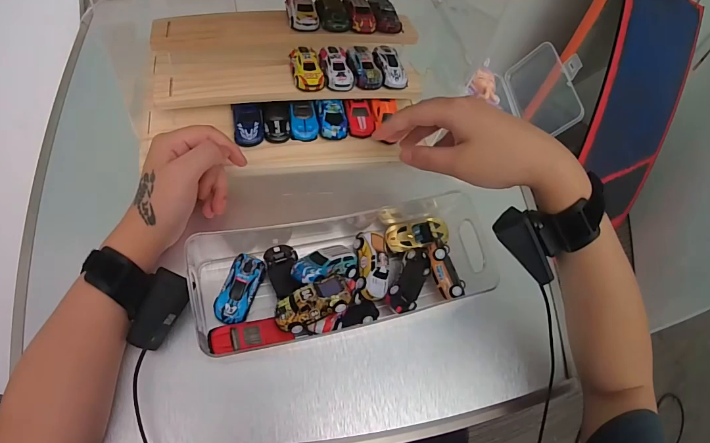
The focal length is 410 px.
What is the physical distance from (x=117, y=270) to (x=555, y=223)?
0.35 meters

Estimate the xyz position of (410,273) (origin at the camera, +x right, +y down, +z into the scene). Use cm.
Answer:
(5.4, 4.9, 37.9)

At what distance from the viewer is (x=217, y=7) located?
49.1 cm

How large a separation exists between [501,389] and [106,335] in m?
0.38

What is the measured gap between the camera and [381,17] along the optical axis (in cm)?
40.7

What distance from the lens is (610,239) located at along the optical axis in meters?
0.28

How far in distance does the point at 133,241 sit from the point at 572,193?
0.35 meters

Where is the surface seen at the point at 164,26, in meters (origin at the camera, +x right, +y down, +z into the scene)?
(-0.192, -0.209, 0.355)

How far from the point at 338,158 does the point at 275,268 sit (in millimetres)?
150

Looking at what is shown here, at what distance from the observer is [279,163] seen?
0.42 meters

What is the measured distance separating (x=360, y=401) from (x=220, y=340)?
13.7cm

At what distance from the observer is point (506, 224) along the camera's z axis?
321 millimetres

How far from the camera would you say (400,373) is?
14.24 inches

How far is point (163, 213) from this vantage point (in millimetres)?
298

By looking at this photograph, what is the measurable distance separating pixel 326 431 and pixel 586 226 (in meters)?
0.27

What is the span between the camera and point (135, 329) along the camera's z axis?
0.931ft

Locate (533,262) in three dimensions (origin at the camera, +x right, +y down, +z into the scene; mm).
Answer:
(155, 35, 322)

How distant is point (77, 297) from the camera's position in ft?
0.84
